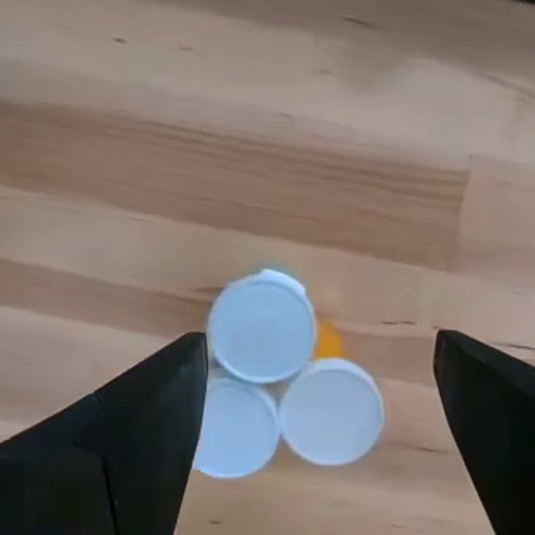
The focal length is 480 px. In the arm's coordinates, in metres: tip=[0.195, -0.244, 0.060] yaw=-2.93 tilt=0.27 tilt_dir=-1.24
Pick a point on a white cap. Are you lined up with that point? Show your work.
White cap: pixel (329, 406)
Spot straight below the gripper: (325, 340)
Error right in the image ≈ 0.002 m
Error up in the image ≈ -0.017 m
Image right, in the arm's axes = (cos(yaw), sin(yaw)) = (cos(-2.93), sin(-2.93)) = (-0.978, -0.210)
Image up, in the arm's axes = (-sin(yaw), cos(yaw)) = (0.210, -0.978)
Move = error right × image right + error up × image up = 0.002 × (-0.978, -0.210) + (-0.017) × (0.210, -0.978) = (-0.006, 0.016) m
Goal = tip + move = (0.195, -0.244) + (-0.006, 0.016) = (0.189, -0.228) m
Distance to move = √((-0.006)² + 0.016²) = 0.017 m
Lined up (within 0.02 m)? 0.017 < 0.02, so yes
